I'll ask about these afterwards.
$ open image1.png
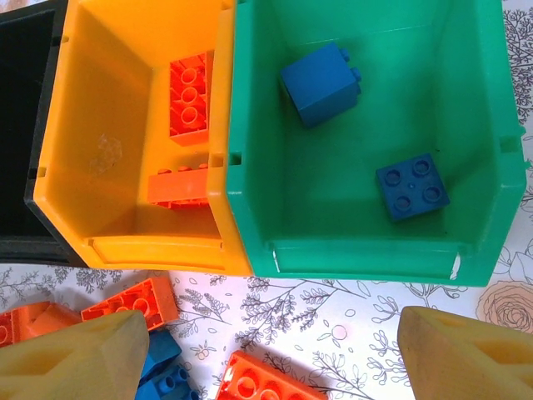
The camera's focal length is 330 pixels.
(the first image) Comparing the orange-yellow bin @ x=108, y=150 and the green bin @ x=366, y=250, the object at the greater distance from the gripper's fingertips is the orange-yellow bin.
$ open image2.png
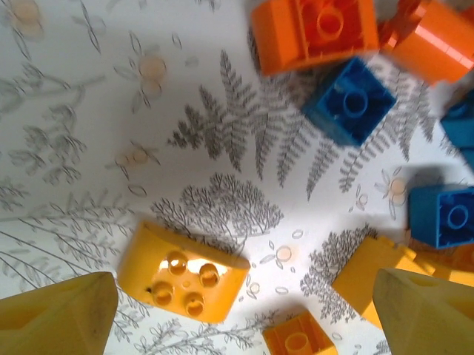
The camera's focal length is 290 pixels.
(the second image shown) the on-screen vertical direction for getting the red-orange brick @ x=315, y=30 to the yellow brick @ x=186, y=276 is down
